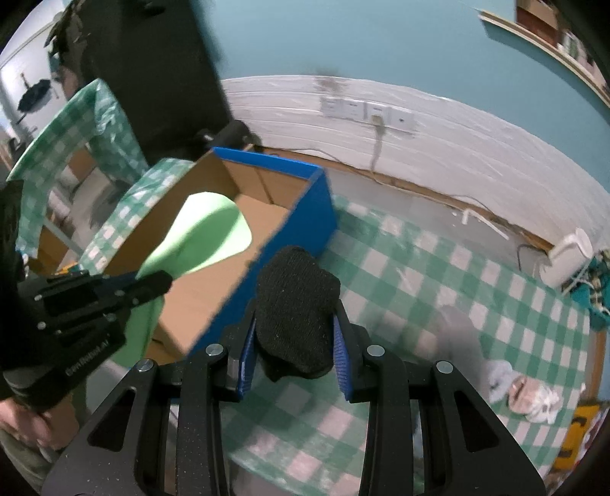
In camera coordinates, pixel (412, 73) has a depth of 482 mm.
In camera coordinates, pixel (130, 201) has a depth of 513 mm.
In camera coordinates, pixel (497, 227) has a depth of 671 mm.
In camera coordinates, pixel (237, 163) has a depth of 357 mm.
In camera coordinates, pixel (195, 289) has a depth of 347 mm.
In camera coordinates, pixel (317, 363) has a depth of 96 mm.
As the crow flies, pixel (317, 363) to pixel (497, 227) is 983 mm.
